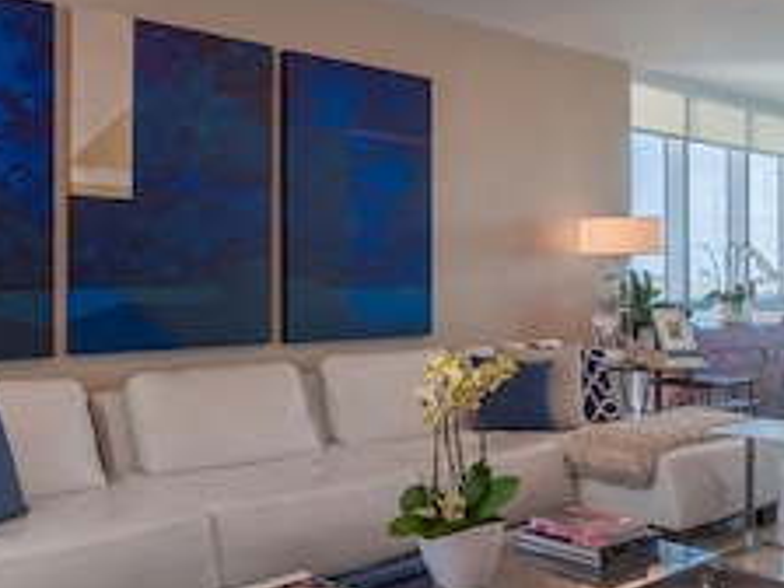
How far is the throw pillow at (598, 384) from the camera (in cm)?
475.4
